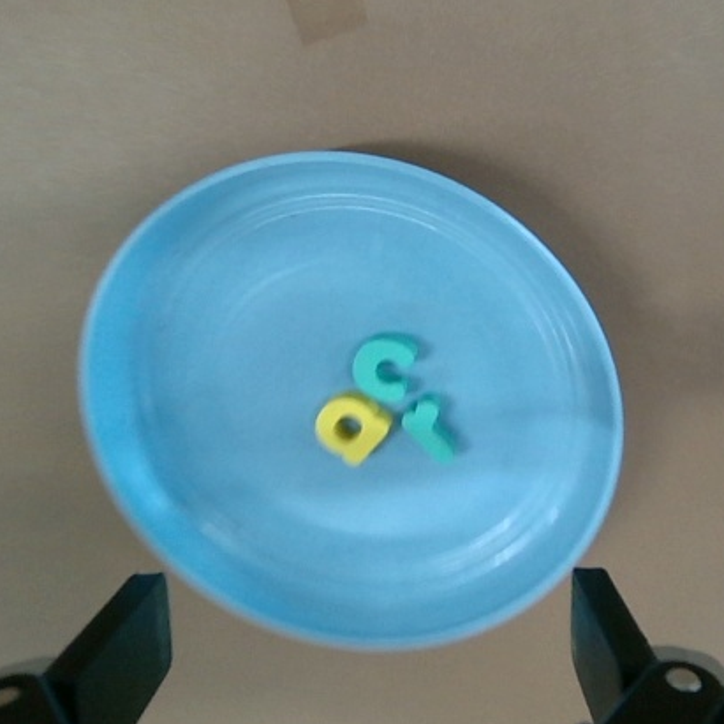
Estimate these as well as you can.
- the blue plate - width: 19.4 cm
